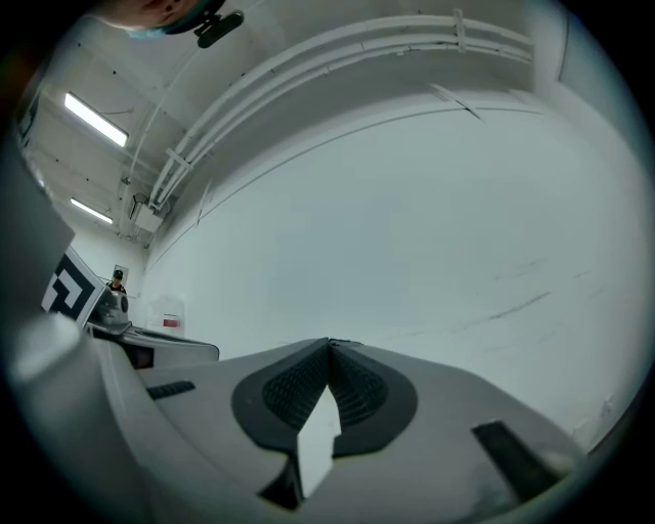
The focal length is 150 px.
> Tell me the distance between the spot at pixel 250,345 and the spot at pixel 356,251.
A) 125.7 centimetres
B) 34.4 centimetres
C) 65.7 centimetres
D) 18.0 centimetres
C) 65.7 centimetres
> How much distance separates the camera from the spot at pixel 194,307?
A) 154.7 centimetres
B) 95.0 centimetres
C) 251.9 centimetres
B) 95.0 centimetres
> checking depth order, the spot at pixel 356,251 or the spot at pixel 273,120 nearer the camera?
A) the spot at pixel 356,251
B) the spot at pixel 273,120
A) the spot at pixel 356,251
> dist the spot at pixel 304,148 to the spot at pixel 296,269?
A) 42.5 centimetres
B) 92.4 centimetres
B) 92.4 centimetres
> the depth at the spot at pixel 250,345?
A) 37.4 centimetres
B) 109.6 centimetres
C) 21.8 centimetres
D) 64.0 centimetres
D) 64.0 centimetres
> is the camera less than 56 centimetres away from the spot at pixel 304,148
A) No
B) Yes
A) No
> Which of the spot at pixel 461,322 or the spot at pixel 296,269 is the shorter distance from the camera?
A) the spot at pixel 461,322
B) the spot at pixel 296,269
A) the spot at pixel 461,322
